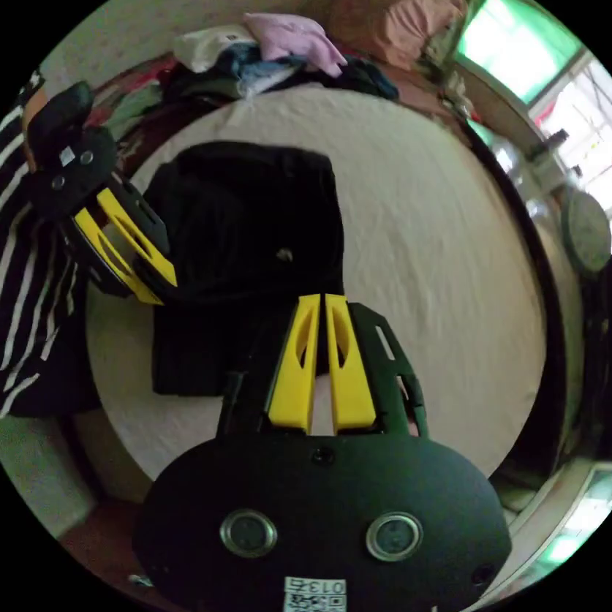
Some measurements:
1. What's the z-distance of pixel <346, 216> from the camera?
[1] 16 centimeters
[2] 30 centimeters
[2] 30 centimeters
2. I want to know how far pixel <491, 285> is from the camera.
[1] 31 centimeters
[2] 52 centimeters
[1] 31 centimeters
3. Give me the range from the camera to pixel <353, 266>.
[1] 21 centimeters
[2] 29 centimeters
[2] 29 centimeters
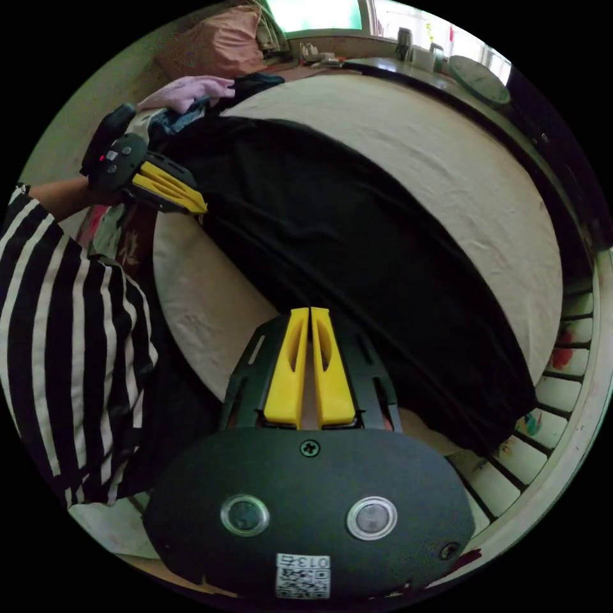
4. What's the z-distance of pixel <340, 172> from the camera?
[1] 83 centimeters
[2] 44 centimeters
[3] 24 centimeters
[4] 156 centimeters
[3] 24 centimeters
5. I want to know how far pixel <322, 281> is from the camera.
[1] 11 centimeters
[2] 23 centimeters
[3] 44 centimeters
[2] 23 centimeters
6. Give me the range from the camera to pixel <324, 297>.
[1] 39 centimeters
[2] 7 centimeters
[3] 13 centimeters
[4] 22 centimeters
[4] 22 centimeters
